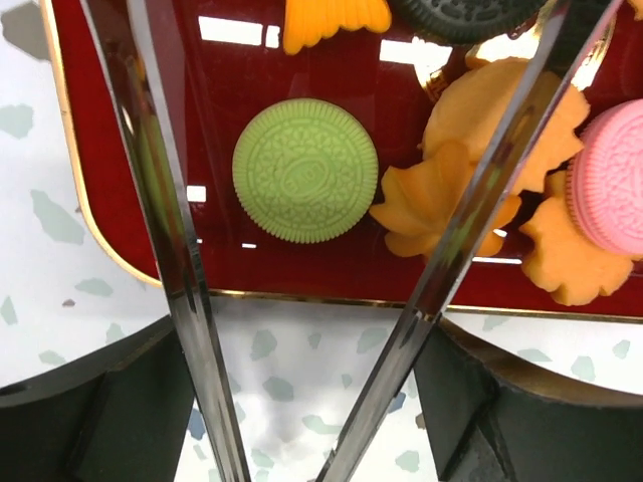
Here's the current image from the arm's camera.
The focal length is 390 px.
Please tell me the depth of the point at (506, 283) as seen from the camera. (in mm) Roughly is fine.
132 mm.
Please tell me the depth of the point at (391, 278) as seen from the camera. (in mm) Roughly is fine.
132 mm.
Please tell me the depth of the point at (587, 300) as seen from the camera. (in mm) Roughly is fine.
120 mm.
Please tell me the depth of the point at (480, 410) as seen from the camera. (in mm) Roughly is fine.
78 mm.
